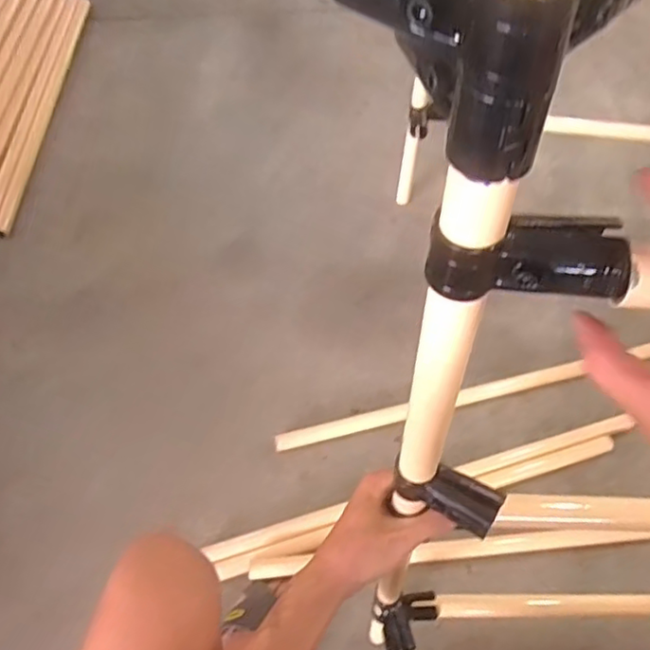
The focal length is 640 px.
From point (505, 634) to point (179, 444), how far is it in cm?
61.3

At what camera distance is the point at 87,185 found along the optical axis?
1350mm

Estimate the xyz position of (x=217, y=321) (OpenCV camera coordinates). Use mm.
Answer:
(-196, -3, 1212)

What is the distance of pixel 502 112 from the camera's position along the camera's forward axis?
0.688 ft

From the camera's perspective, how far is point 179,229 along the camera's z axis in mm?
1255

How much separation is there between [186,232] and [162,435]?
1.279 feet

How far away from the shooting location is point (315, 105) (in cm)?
139.9

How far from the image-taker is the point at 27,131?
1407 mm

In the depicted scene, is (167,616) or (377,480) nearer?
(167,616)

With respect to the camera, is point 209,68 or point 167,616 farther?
point 209,68

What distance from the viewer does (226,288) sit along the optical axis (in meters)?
1.22

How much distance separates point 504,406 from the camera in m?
1.08

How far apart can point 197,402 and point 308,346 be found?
22.4 centimetres

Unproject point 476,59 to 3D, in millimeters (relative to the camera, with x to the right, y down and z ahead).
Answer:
(48, -83, 202)

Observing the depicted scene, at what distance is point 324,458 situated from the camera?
41.53 inches

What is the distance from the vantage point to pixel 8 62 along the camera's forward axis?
149.5cm

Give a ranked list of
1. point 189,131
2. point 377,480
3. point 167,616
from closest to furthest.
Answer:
point 167,616, point 377,480, point 189,131

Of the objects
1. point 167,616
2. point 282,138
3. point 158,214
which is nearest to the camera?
point 167,616

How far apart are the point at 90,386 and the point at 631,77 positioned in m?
1.54

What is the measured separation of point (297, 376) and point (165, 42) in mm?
940

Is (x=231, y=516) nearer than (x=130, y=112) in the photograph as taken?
Yes

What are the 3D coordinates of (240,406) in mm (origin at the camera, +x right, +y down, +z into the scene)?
(-149, 151, 1156)

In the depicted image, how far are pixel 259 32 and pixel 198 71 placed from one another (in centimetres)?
19.5
